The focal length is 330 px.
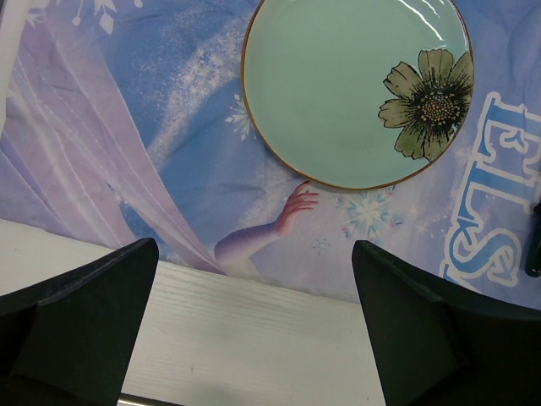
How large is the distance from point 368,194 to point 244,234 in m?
0.115

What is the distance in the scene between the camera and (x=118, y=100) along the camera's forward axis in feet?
0.911

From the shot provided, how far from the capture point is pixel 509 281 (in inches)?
12.03

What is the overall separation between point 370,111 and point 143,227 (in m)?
0.221

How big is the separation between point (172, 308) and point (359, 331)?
17.0cm

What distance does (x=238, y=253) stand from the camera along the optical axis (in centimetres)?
28.7

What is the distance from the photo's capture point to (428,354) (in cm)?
8.0

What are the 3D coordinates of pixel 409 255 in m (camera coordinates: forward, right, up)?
(0.298, 0.129, -0.043)

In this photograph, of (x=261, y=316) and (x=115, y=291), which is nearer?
(x=115, y=291)

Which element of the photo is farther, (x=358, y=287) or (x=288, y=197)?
(x=288, y=197)

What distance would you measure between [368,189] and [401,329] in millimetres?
196

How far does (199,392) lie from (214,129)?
0.234 m

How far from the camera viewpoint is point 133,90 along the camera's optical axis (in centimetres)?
27.8

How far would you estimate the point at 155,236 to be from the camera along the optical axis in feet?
0.926

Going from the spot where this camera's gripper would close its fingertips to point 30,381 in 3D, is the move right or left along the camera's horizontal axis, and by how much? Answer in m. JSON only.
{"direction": "left", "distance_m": 0.046}

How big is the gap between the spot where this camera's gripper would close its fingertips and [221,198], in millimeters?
142

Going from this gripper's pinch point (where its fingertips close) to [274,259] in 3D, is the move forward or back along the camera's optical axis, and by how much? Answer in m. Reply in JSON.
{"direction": "forward", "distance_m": 0.140}

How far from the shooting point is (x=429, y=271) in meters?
0.300

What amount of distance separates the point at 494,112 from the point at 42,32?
399 millimetres

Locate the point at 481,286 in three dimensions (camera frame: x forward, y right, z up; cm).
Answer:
(30.3, 19.9, -7.3)

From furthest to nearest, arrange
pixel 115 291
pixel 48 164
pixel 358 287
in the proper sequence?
pixel 48 164 > pixel 358 287 > pixel 115 291

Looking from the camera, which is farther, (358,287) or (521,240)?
(521,240)

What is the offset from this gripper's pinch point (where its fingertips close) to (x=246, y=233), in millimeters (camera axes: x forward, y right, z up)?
(138, -13, -5)

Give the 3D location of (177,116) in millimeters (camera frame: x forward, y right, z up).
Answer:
(281, -77, 78)

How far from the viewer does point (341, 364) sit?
30.2 cm

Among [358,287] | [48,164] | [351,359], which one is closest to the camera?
[358,287]

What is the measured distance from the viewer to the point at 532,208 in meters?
0.304
